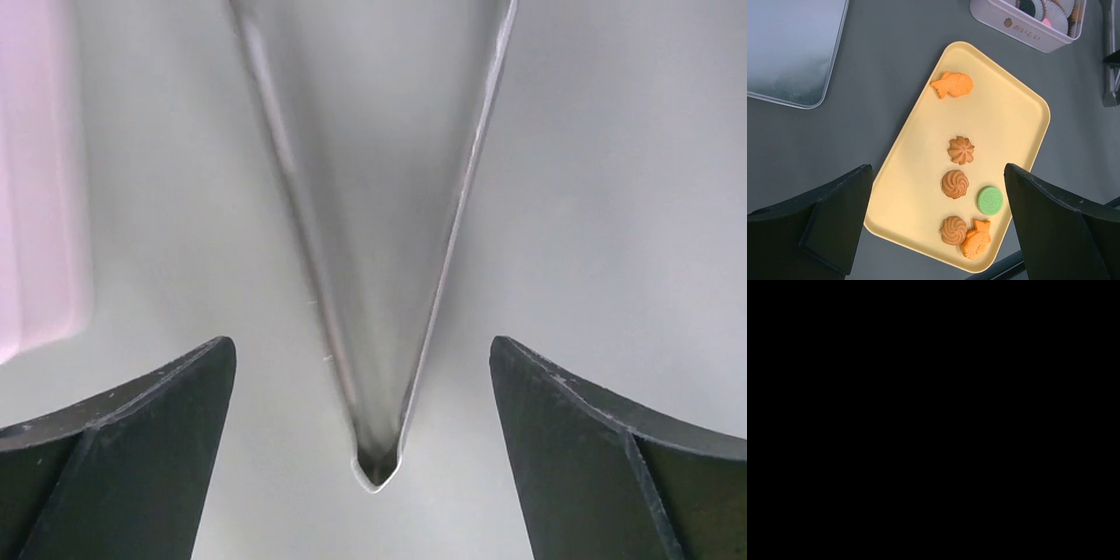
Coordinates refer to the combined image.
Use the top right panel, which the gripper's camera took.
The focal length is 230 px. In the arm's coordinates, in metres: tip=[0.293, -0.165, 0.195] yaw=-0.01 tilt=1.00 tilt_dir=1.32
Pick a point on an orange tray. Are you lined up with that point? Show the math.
Orange tray: at (1021, 117)
Where the gripper would land if lowered straight down: (895, 165)
Error right in the image: about 0.212 m
Error up in the image: about 0.080 m
Image right, in the arm's axes = (cos(yaw), sin(yaw)) = (cos(-0.01), sin(-0.01)) = (1.000, -0.010)
Image up, in the arm's axes = (-sin(yaw), cos(yaw)) = (0.010, 1.000)
Move = error right * image right + error up * image up = 0.212 * (1.000, -0.010) + 0.080 * (0.010, 1.000) = (0.213, 0.078) m
Target = tip + move = (0.293, -0.165) + (0.213, 0.078) = (0.506, -0.087) m
Distance to move = sqrt(0.213^2 + 0.078^2) = 0.227 m
Lined up (within 0.02 m)? 0.227 >= 0.02, so no
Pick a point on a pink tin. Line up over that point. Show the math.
Pink tin: at (1021, 32)
Where the gripper would land if lowered straight down: (895, 165)
Error right in the image: about 0.198 m
Error up in the image: about 0.216 m
Image right, in the arm's axes = (cos(yaw), sin(yaw)) = (cos(-0.01), sin(-0.01)) = (1.000, -0.010)
Image up, in the arm's axes = (-sin(yaw), cos(yaw)) = (0.010, 1.000)
Move = error right * image right + error up * image up = 0.198 * (1.000, -0.010) + 0.216 * (0.010, 1.000) = (0.200, 0.214) m
Target = tip + move = (0.293, -0.165) + (0.200, 0.214) = (0.493, 0.049) m
Distance to move = sqrt(0.200^2 + 0.214^2) = 0.293 m
Already lined up (within 0.02 m)? 0.293 >= 0.02, so no
